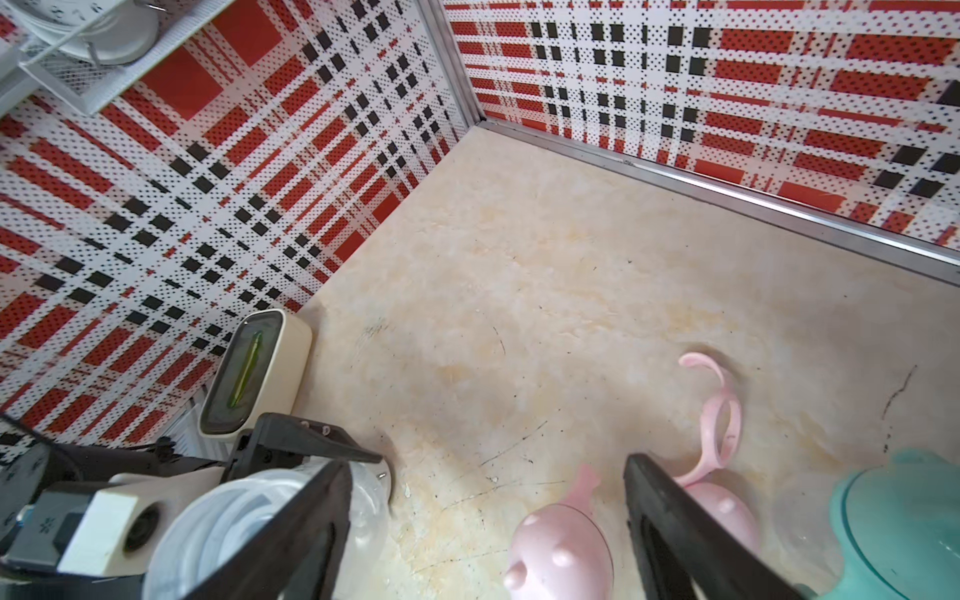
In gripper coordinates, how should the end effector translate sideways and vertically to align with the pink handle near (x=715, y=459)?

right by 8.8 inches and down by 7.6 inches

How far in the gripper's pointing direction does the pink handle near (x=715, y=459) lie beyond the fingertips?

about 6.5 inches

